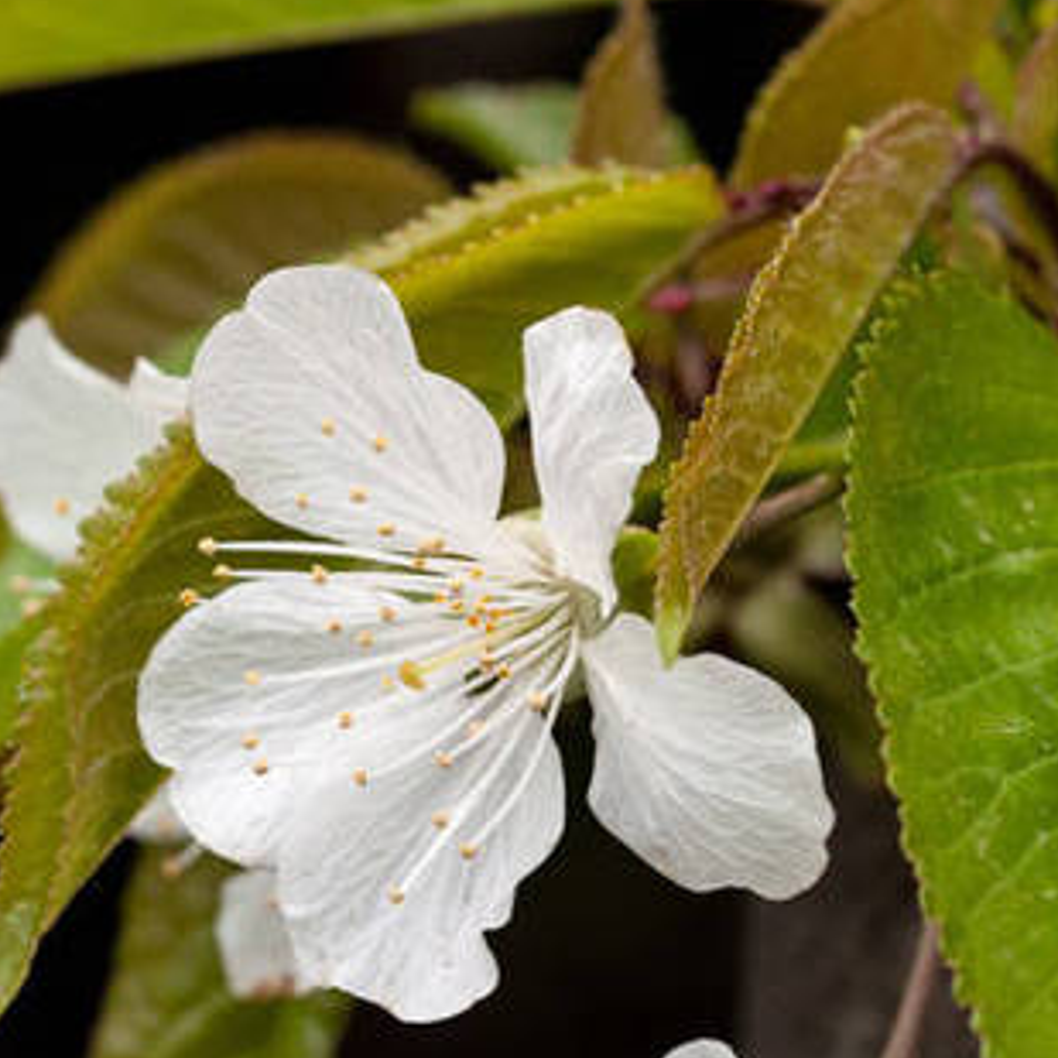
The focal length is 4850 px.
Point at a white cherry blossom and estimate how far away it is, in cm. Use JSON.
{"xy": [446, 652], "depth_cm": 21.6}
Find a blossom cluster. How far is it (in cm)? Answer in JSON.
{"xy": [433, 840], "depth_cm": 20.9}
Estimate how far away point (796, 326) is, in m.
0.198
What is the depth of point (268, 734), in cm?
20.9
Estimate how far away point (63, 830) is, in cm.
20.2
